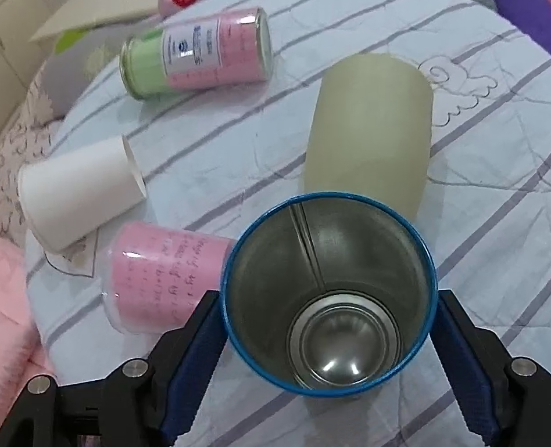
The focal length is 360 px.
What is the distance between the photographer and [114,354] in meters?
0.21

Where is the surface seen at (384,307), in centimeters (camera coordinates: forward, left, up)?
(13.2, -4.2, -3.3)

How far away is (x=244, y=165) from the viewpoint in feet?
0.88

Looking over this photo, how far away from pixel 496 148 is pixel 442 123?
1.85 inches

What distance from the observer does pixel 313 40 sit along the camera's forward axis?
326 millimetres

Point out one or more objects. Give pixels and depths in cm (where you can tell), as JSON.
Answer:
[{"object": "green-pink can", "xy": [200, 59], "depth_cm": 27.2}, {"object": "blue steel-lined cup", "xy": [328, 303], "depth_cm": 13.9}, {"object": "pink clear cup", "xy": [159, 279]}, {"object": "white paper cup", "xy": [79, 186], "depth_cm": 22.2}, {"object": "pale green cup", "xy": [368, 128], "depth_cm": 18.0}]

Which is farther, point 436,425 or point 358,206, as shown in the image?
point 436,425

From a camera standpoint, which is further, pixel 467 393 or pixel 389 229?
pixel 389 229

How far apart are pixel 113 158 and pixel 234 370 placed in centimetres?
15.9

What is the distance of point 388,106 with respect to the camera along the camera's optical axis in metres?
0.18

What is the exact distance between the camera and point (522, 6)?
53.0cm

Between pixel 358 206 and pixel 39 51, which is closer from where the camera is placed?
pixel 358 206

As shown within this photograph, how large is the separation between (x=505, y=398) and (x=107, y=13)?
4.710 feet

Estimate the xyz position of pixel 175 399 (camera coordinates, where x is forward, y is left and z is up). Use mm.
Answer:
(72, 24, -40)

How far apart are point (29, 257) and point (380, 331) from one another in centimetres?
30.4

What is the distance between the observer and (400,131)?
180 mm

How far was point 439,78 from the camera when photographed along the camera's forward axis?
271 millimetres

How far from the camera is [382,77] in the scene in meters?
0.19
